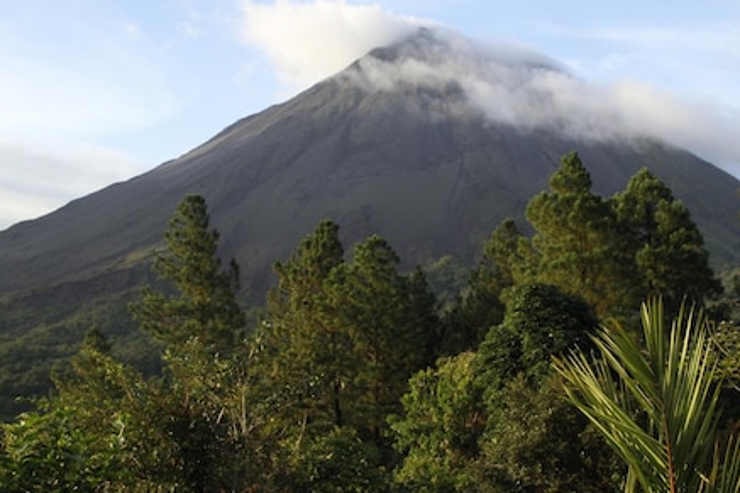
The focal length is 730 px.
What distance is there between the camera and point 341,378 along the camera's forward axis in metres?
25.3

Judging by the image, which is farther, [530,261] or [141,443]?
[530,261]

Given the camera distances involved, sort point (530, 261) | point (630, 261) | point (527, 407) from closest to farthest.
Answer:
point (527, 407) → point (630, 261) → point (530, 261)

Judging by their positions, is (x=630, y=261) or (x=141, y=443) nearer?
(x=141, y=443)

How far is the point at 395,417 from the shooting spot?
23.0 m

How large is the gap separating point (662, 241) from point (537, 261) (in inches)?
188

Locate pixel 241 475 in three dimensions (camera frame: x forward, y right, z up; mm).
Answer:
(8075, -1372, -2453)

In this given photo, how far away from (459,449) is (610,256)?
8639 mm

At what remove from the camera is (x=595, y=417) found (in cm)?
356

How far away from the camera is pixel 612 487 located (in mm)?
12143

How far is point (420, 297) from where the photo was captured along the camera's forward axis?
31.2 m

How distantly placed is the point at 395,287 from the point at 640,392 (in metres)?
23.7

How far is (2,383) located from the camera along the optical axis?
49.9 meters

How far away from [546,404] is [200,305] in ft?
62.1

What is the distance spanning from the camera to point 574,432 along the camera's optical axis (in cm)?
1230

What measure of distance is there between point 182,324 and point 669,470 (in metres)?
26.8

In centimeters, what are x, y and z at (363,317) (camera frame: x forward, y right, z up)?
(2629, -22, -253)

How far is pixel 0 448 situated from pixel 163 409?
2542 millimetres

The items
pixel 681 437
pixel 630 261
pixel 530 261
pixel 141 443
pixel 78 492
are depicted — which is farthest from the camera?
pixel 530 261

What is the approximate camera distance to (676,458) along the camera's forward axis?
332cm

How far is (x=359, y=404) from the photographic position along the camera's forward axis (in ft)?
85.4

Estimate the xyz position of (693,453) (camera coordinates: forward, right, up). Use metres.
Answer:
(3.38, 1.52, -0.97)

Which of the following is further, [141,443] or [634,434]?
[141,443]
